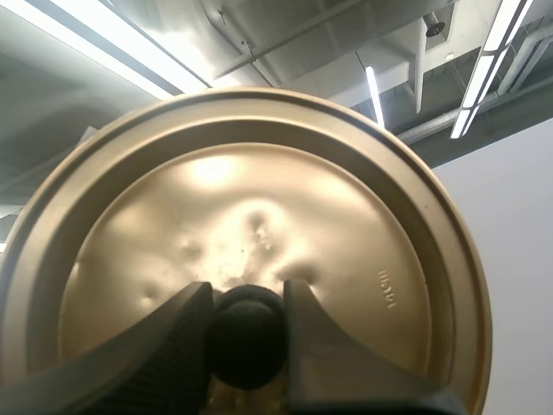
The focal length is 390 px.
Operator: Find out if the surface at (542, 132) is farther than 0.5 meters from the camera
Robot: No.
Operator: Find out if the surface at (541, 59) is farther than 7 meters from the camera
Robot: No.
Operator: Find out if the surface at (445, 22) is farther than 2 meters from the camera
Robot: Yes.
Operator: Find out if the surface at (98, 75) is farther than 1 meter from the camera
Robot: Yes.
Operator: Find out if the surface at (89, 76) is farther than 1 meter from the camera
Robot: Yes.
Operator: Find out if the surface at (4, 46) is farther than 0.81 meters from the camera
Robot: Yes.
